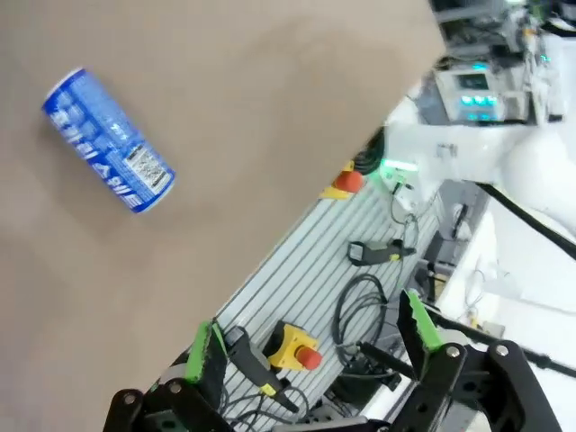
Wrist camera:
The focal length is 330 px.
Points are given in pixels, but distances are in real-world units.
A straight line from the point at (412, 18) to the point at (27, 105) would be 628mm long.
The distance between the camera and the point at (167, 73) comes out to 287mm.
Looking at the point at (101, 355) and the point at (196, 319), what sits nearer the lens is the point at (101, 355).
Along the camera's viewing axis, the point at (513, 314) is 1319mm out.
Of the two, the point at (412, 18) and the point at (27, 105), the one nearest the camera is the point at (27, 105).
